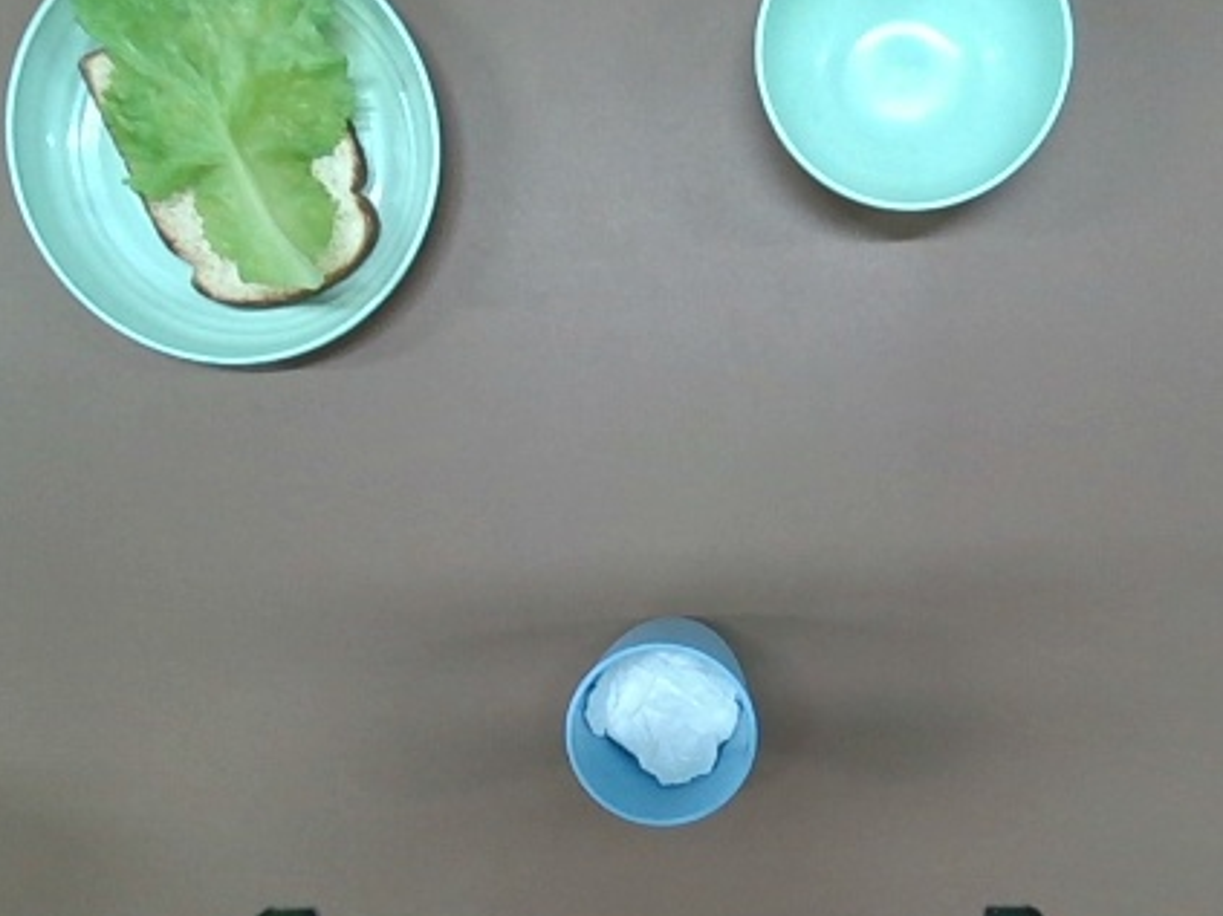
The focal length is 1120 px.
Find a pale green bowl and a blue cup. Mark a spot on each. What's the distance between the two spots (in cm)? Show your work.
Pale green bowl: pixel (912, 27), depth ≈ 51.2 cm
Blue cup: pixel (623, 787), depth ≈ 49.4 cm
Gap across the image ≈ 36.8 cm
Depth gap = 51.2 − 49.4 = 1.8 cm
Straight-line distance = √(gap across the image² + depth gap²) = √(36.8² + 1.8²) = 36.8 cm
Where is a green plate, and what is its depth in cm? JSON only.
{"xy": [91, 223], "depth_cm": 52.7}
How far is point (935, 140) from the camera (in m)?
0.514
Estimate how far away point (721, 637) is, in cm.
56.1
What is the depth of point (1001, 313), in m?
0.539
